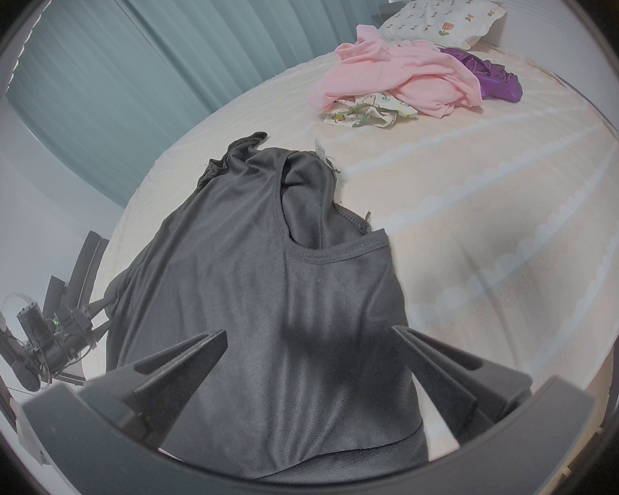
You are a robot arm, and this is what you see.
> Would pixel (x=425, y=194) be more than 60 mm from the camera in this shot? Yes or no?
yes
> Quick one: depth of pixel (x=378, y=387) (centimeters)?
9.0 cm
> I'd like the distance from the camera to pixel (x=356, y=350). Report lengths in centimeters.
10.6 cm
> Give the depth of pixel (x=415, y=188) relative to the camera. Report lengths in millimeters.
149 mm
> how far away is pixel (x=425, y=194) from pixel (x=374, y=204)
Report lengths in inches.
1.9 in
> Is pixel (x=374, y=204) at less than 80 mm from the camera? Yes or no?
no
